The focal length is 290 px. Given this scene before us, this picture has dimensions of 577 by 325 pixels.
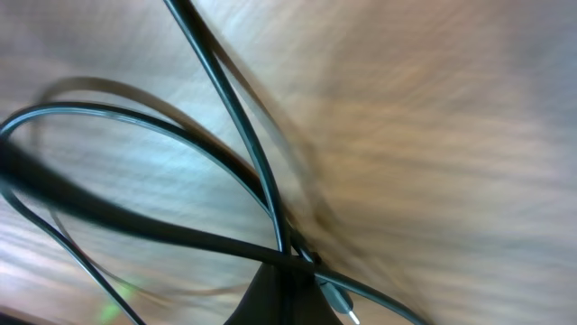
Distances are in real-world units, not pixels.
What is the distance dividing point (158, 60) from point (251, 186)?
4.2 cm

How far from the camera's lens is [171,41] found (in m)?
0.068

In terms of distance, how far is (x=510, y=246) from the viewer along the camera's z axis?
7.4 centimetres

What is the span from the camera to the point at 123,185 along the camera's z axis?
104mm

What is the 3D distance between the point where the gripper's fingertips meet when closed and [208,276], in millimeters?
45

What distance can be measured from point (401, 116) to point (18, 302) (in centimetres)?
30.1

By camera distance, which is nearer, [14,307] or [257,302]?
[257,302]

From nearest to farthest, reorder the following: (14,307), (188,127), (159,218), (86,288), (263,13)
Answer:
(263,13) < (188,127) < (159,218) < (86,288) < (14,307)

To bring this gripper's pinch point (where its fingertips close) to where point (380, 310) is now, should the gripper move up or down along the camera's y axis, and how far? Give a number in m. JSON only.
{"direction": "down", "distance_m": 0.019}

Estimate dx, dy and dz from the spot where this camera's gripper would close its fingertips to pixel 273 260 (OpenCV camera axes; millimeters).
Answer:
(-3, -6, -8)

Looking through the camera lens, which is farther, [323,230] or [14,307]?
[14,307]

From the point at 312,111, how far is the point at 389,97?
0.057 feet

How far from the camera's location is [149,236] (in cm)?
11.9

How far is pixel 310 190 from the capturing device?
8.2cm

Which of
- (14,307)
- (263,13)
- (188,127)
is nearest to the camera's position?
(263,13)

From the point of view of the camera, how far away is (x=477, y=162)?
0.212ft

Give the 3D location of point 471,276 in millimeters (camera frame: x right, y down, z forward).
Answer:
(54, 33, 84)

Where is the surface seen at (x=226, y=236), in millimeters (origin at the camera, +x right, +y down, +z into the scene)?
(-21, 27, 104)

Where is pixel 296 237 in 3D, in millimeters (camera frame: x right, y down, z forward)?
(3, 25, 95)

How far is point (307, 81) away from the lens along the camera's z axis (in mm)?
65

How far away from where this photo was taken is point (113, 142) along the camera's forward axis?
0.093 m

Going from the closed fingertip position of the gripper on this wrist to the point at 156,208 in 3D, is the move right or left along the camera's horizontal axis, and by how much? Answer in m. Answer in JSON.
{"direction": "left", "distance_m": 0.047}

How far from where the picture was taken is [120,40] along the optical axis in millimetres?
72

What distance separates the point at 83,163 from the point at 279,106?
7.9 cm

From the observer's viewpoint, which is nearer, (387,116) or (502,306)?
(387,116)

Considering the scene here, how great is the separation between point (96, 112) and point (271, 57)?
5.7cm

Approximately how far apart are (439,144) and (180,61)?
0.063 metres
